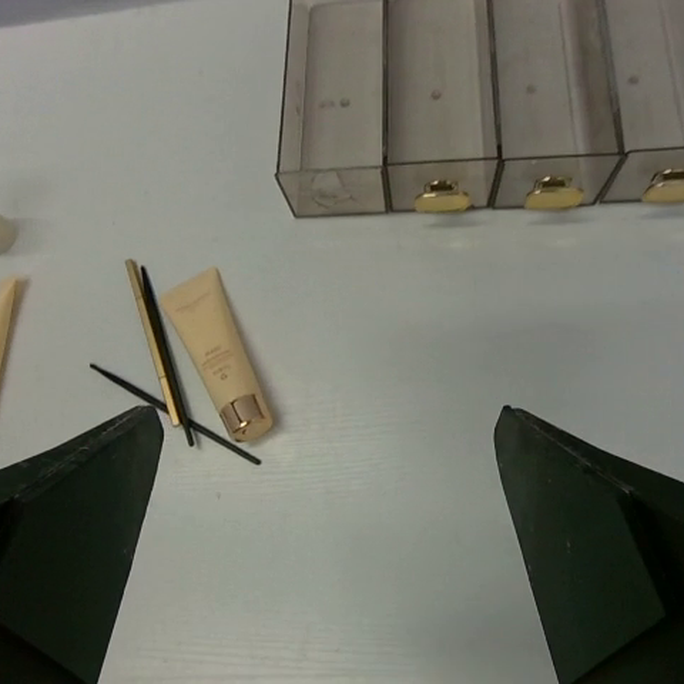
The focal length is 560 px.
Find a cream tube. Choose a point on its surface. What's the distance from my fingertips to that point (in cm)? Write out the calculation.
Where the fingertips would meet: pixel (324, 418), depth: about 14.9 cm
Cream tube: pixel (197, 309), depth: about 43.8 cm
Ahead = object depth - fingertip depth = 43.8 - 14.9 = 28.9 cm
Right of the fingertips: about -9.9 cm
Down from the fingertips: about -4.4 cm
Distance = sqrt(ahead^2 + right^2 + down^2) = sqrt(28.9^2 + (-9.9)^2 + (-4.4)^2) = 30.9 cm
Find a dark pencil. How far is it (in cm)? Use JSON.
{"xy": [118, 381], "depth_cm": 44.1}
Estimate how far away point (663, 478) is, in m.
0.094
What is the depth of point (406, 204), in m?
0.434
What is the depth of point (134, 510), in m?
0.131
